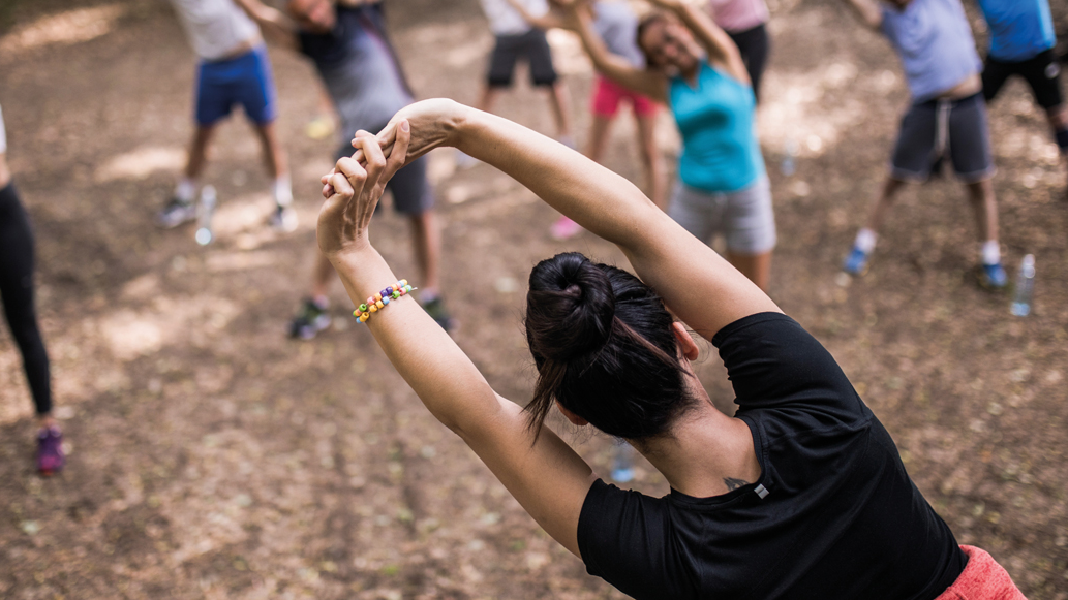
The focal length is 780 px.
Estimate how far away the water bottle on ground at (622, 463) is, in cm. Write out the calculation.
Opposite edges: (620, 438), (619, 483)
True span: about 25.0 cm
Span in pixels = sqrt((620 - 619)^2 + (483 - 438)^2) = 45 px
Distance from the camera = focal length * true span / span in pixels = 780 * 25.0 / 45 = 433.3 cm
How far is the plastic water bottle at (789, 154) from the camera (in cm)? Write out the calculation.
Opposite edges: (790, 137), (786, 176)
True span: about 36.5 cm
Span in pixels = sqrt((790 - 786)^2 + (176 - 137)^2) = 39 px
Distance from the camera = focal length * true span / span in pixels = 780 * 36.5 / 39 = 730.0 cm
